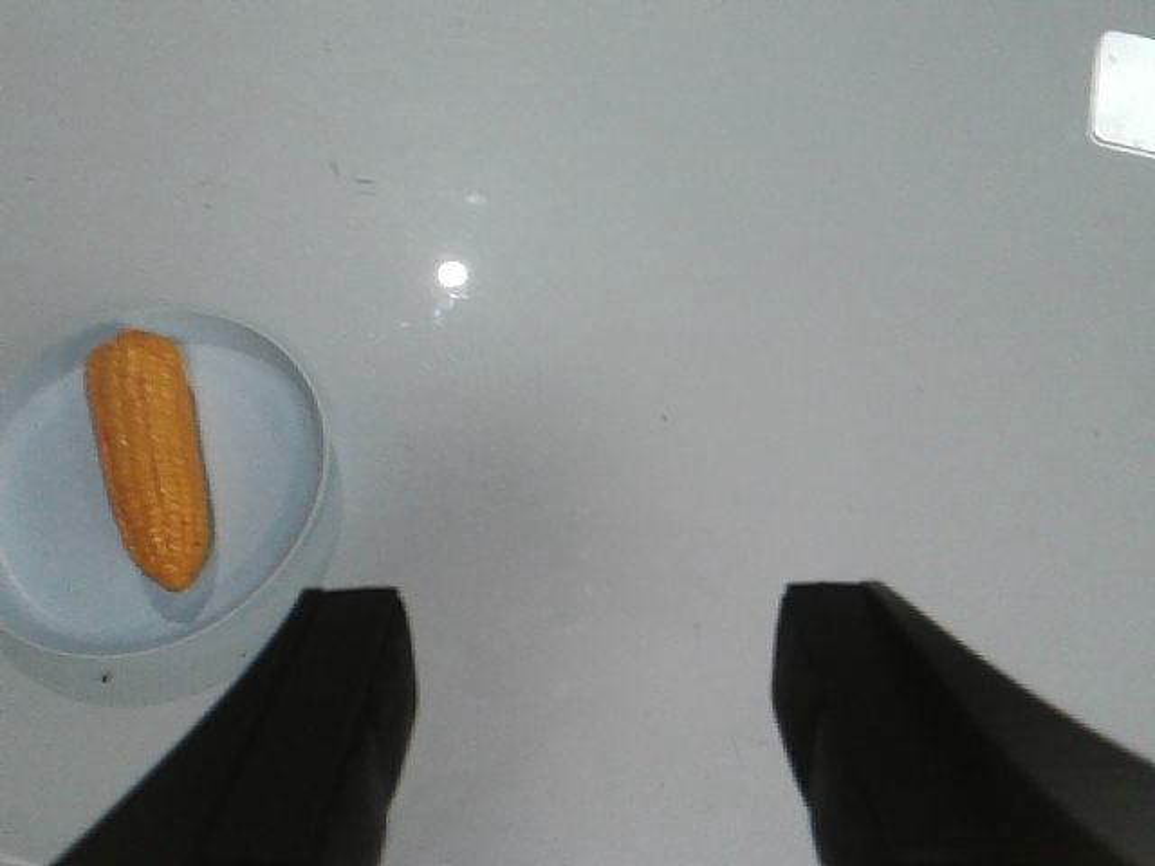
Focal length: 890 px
Tip to tip, the corn at (141,406) measures about 135 millimetres.
